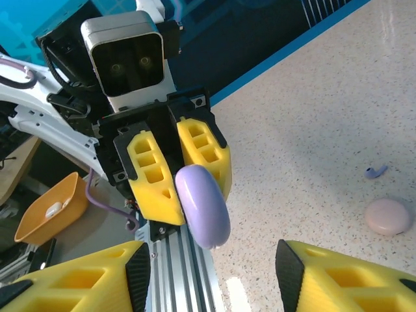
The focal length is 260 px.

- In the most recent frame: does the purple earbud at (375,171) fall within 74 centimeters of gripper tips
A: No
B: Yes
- B: Yes
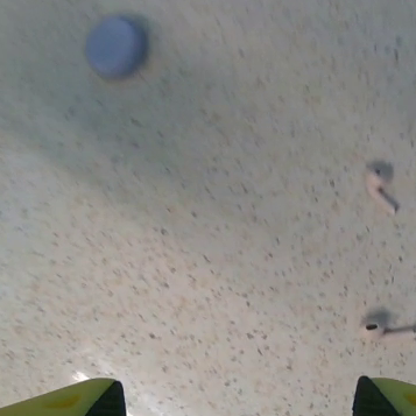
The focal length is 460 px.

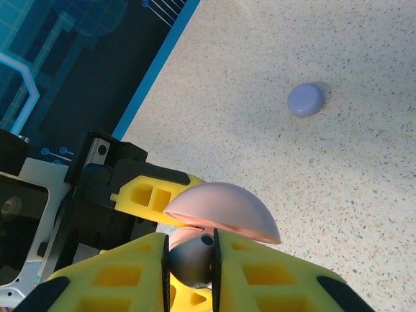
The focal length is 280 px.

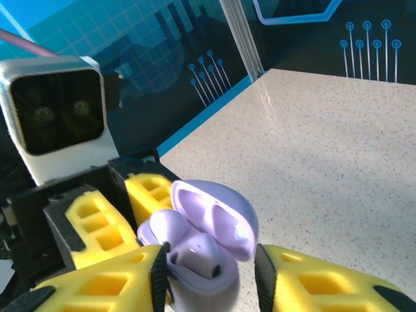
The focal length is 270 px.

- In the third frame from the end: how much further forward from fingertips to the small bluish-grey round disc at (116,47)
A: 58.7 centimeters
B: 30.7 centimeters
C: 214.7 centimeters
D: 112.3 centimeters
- B: 30.7 centimeters
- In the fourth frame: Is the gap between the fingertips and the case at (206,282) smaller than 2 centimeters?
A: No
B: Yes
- B: Yes
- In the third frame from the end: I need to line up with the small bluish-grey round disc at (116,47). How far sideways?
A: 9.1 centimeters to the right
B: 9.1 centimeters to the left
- B: 9.1 centimeters to the left
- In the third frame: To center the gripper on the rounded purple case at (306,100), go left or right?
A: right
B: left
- A: right
